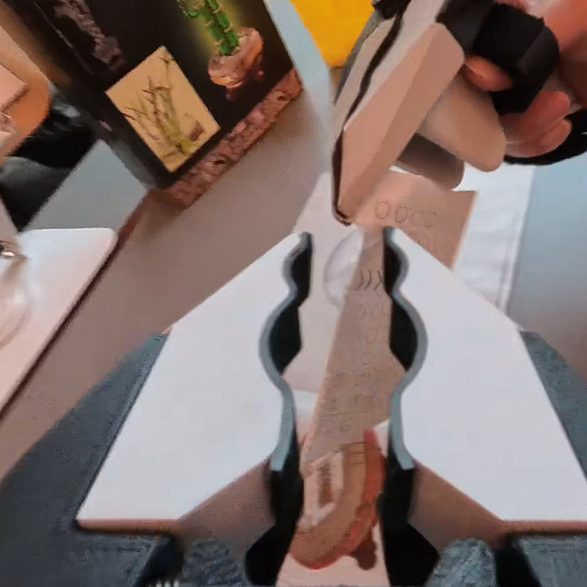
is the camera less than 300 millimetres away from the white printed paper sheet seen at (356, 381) yes
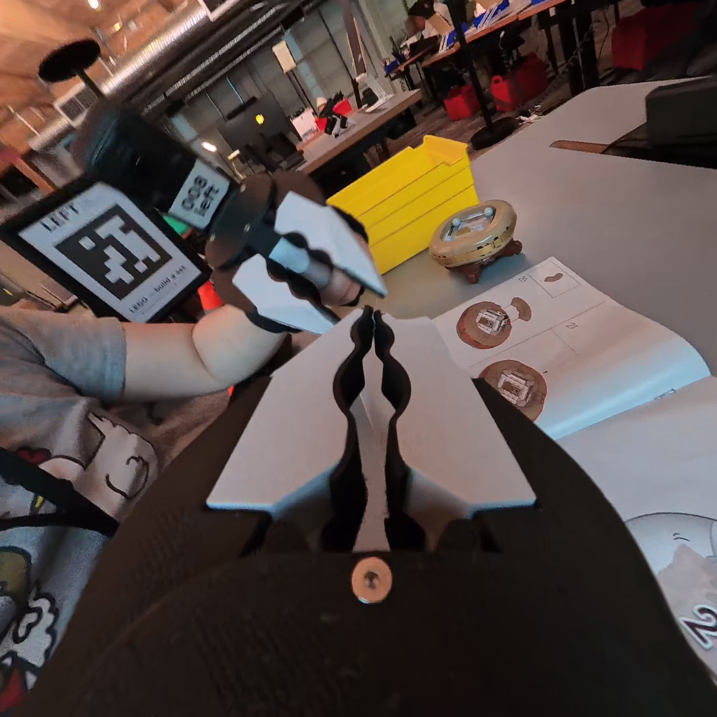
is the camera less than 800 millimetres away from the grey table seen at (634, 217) yes
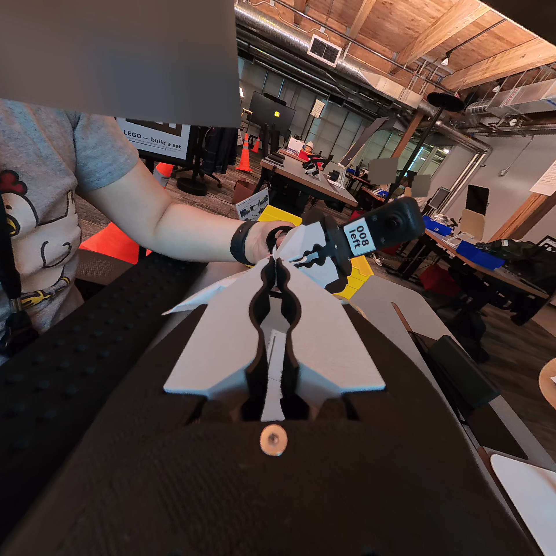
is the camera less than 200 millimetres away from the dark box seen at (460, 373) no
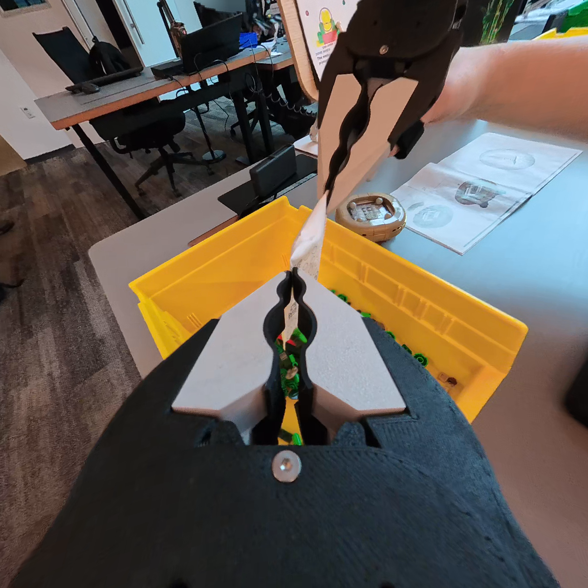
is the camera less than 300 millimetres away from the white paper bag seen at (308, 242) yes
